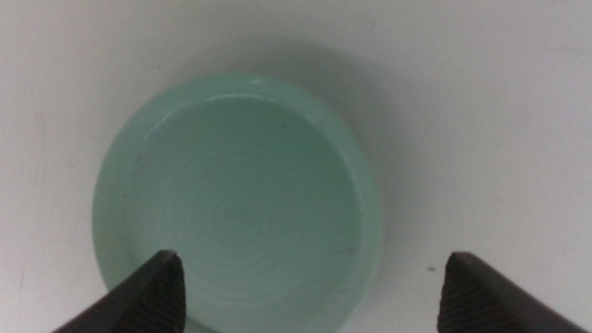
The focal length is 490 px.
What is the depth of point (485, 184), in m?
0.277
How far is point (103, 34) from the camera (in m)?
0.330
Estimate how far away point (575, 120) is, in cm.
26.9
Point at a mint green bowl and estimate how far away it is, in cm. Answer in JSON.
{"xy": [236, 182], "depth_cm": 30.1}
